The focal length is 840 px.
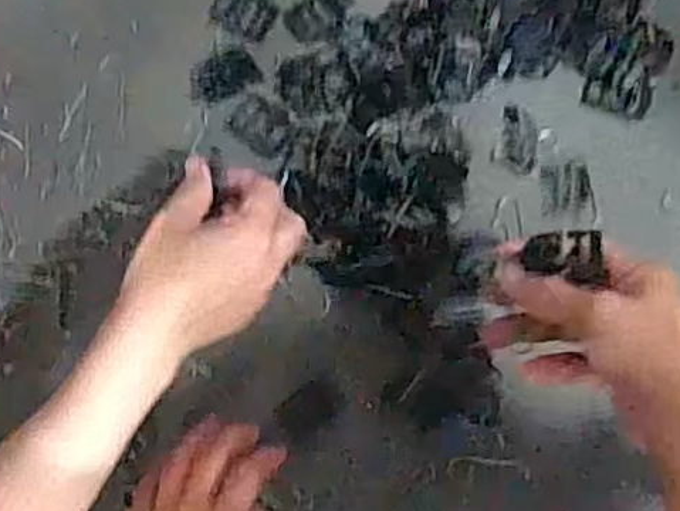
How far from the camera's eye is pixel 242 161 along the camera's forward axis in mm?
518

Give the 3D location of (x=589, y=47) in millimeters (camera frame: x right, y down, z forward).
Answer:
(152, -128, 539)

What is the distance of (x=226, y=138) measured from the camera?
1.703 ft

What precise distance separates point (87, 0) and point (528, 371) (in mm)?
356

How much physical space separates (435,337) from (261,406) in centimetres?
11.4

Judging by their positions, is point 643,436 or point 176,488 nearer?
point 643,436

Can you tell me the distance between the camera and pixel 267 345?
515mm

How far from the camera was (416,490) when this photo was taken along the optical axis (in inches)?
20.61

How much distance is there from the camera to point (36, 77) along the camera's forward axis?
51.8 centimetres

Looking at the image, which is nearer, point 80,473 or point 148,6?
point 80,473

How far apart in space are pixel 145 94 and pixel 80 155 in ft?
0.186

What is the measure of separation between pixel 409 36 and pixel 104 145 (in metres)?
0.203

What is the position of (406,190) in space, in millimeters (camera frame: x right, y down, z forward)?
(40, -40, 525)

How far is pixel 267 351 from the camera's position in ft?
1.691

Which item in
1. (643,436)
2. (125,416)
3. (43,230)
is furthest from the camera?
(43,230)

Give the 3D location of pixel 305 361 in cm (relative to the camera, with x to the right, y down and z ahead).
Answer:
(-2.2, 6.5, 52.0)

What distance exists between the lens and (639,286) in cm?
39.4

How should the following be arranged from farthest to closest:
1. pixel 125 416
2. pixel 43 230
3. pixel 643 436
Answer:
pixel 43 230
pixel 125 416
pixel 643 436

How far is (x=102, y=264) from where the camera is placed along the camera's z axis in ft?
1.683

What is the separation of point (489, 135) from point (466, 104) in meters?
0.023

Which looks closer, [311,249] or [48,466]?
[48,466]

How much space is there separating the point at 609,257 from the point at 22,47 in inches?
14.50

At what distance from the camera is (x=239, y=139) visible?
520mm
